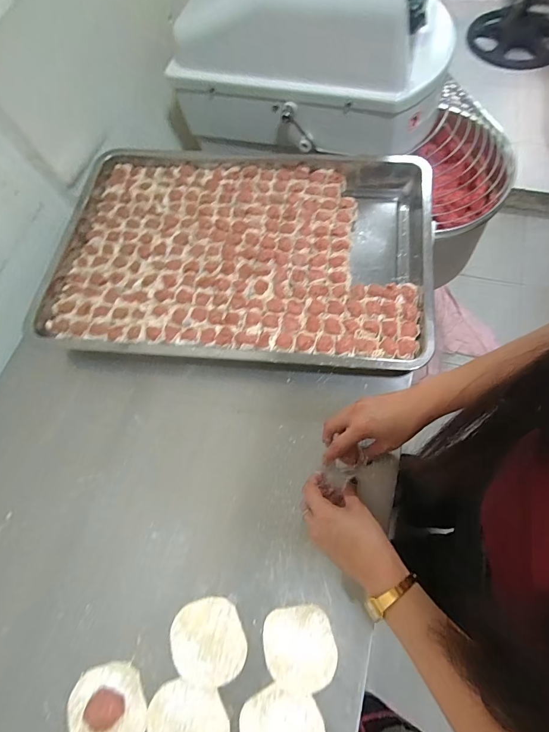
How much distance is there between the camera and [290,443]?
518mm

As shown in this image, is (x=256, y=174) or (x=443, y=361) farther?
(x=443, y=361)

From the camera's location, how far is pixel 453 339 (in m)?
1.331

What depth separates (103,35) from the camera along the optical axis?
0.771 m

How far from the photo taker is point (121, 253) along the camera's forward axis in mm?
648

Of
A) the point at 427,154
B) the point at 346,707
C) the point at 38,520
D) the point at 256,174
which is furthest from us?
the point at 427,154

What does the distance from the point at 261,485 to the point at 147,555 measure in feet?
0.520

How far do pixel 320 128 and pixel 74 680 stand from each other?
0.909 m

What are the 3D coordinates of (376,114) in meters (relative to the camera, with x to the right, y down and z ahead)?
(0.191, -0.464, 0.649)

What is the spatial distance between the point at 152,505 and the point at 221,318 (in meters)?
0.268

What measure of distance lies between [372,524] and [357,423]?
4.25 inches

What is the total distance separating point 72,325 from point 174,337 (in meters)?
0.160

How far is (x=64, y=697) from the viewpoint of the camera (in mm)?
463

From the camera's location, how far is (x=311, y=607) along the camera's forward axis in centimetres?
44.4

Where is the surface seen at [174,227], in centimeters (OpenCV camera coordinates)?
(-15.9, -23.4, 65.0)

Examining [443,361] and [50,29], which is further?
[443,361]

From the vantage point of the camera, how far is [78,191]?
70.8cm

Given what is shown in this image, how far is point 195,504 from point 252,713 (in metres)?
0.226

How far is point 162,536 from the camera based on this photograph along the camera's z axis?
50.7cm

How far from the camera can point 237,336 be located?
55.6cm

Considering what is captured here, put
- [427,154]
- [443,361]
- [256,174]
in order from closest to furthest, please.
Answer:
[256,174], [427,154], [443,361]

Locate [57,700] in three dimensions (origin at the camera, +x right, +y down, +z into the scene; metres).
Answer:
(-0.228, 0.362, 0.463)

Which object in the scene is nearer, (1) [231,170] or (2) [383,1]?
(1) [231,170]
